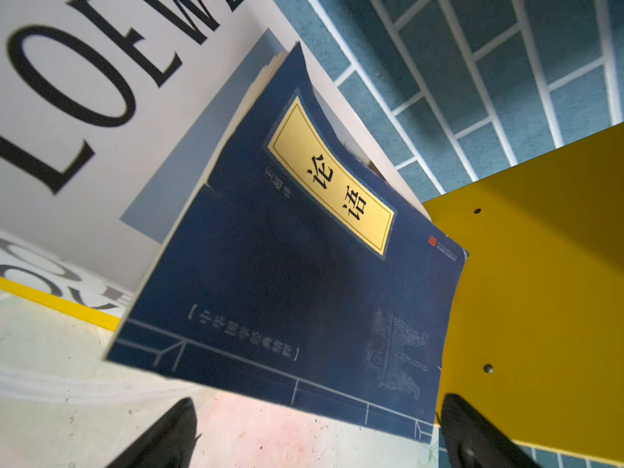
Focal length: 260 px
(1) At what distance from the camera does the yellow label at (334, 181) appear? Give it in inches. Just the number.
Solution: 5.9
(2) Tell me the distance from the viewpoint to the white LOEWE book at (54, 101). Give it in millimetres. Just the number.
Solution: 89
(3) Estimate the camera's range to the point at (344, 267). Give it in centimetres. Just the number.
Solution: 14.4
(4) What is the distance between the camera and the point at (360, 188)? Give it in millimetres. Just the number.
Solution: 165
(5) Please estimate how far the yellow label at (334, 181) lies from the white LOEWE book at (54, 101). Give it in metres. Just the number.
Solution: 0.114
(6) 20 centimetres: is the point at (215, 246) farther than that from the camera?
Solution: No.
